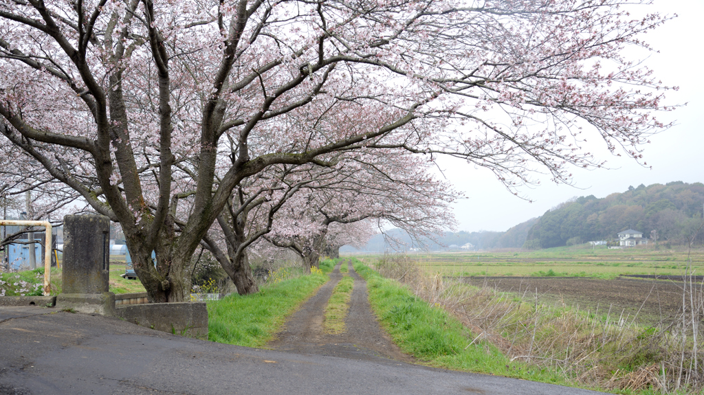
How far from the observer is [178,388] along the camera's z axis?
3615mm

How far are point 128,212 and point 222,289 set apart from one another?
1475 centimetres

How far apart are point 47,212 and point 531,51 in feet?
37.1

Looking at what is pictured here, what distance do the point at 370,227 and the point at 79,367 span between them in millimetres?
31873

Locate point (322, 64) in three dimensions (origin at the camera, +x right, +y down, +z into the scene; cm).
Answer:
(-47, -208, 643)

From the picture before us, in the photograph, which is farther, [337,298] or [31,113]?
[337,298]

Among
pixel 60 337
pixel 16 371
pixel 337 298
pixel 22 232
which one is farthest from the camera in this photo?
pixel 337 298

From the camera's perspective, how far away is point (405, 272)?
1916cm

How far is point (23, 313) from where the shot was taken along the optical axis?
5418 millimetres

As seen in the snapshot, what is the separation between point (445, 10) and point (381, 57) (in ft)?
4.47

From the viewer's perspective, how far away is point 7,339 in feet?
13.7

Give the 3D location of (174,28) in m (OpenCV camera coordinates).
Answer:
(-2.86, -2.73, 6.66)

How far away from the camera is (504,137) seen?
7086mm

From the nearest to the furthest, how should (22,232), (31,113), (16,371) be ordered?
(16,371) < (22,232) < (31,113)

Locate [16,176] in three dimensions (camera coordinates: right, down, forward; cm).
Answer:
(-831, -51, 1023)

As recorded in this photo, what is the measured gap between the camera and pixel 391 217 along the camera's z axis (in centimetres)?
1644

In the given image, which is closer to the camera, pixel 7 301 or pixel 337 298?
pixel 7 301

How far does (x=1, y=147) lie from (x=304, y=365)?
8941mm

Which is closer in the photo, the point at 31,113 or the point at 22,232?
the point at 22,232

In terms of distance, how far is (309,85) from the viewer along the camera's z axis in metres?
9.51

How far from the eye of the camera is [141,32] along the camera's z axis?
317 inches

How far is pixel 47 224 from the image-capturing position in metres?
6.06

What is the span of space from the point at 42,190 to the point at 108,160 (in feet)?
18.6
